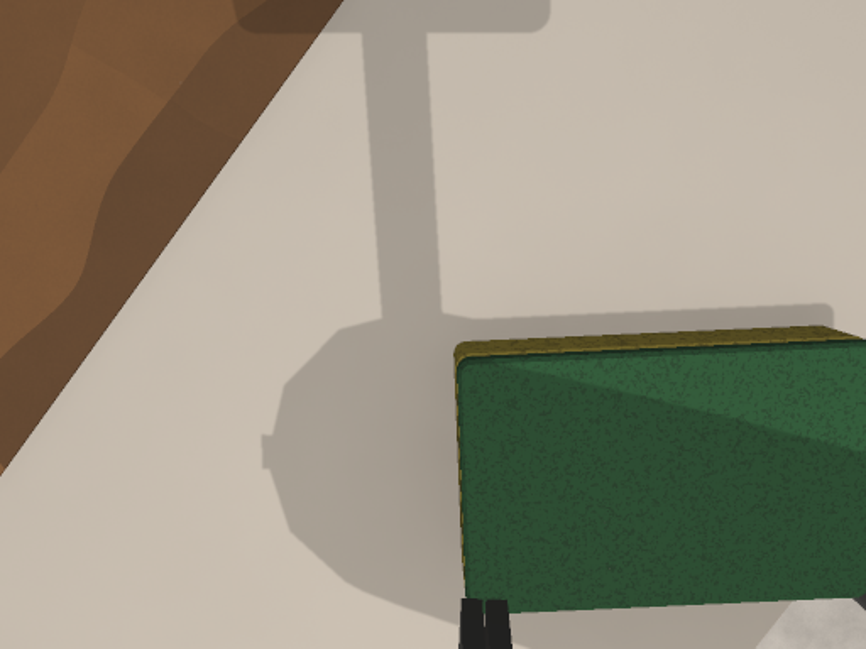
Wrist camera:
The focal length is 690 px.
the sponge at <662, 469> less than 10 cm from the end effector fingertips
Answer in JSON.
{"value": true}
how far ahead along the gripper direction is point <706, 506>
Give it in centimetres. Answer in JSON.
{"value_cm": 4.2}
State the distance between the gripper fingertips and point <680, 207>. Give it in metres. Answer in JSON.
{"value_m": 0.120}
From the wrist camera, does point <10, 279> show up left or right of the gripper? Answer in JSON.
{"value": "left"}
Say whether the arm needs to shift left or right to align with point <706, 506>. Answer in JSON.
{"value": "right"}
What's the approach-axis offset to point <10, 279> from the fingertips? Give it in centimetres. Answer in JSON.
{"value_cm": 7.1}
